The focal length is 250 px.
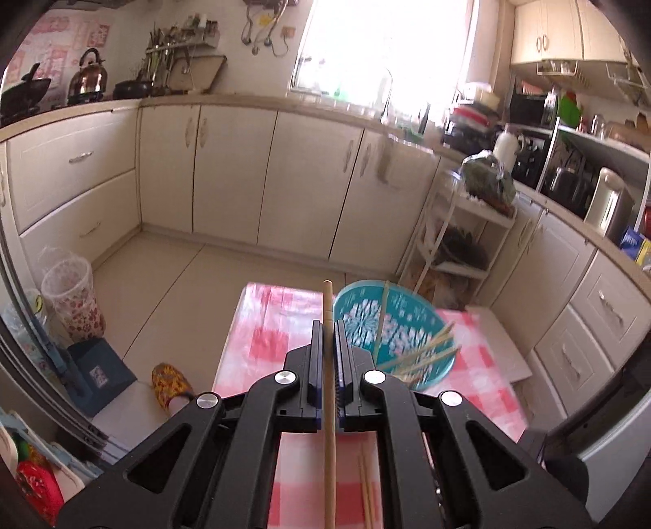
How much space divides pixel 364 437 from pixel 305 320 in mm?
212

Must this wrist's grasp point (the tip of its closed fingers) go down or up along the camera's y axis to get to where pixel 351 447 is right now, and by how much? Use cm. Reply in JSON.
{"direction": "down", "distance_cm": 18.8}

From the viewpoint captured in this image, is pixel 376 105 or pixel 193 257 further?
pixel 376 105

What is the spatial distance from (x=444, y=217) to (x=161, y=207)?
4.495 ft

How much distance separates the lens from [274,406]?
6.6 centimetres

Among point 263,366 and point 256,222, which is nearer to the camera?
point 263,366

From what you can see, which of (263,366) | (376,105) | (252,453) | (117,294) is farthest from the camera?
(376,105)

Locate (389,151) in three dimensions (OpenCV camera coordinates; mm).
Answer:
(257, -440, 885)

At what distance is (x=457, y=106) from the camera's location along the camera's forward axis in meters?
1.045

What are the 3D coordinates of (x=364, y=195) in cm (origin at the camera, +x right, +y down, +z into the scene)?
(18.3, -30.8, 108.1)

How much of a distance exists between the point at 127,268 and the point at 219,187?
609 millimetres

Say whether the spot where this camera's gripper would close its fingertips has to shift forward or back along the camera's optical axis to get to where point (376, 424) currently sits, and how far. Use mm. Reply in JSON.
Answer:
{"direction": "back", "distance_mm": 65}

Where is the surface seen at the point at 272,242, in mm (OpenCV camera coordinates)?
(-256, -110, 1228)

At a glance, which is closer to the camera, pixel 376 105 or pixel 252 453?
pixel 252 453

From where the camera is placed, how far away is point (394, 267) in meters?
1.290

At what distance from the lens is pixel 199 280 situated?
1.034 metres

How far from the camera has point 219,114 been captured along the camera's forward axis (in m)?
0.880

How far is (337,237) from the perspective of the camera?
3.945 ft

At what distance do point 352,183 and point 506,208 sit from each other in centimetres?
68.8

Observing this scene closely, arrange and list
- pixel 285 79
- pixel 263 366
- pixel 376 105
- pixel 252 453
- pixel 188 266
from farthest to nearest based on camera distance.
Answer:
1. pixel 376 105
2. pixel 285 79
3. pixel 188 266
4. pixel 263 366
5. pixel 252 453

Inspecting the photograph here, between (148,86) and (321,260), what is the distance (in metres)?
1.426

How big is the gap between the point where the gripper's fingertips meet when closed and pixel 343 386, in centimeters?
5.3

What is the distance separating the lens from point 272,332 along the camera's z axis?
1.213ft

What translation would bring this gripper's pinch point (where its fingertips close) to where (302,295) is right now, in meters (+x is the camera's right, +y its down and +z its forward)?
(-0.039, 0.022, 0.328)

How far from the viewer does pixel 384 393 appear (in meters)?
0.071

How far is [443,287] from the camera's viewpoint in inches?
40.37

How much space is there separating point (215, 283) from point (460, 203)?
3.521ft
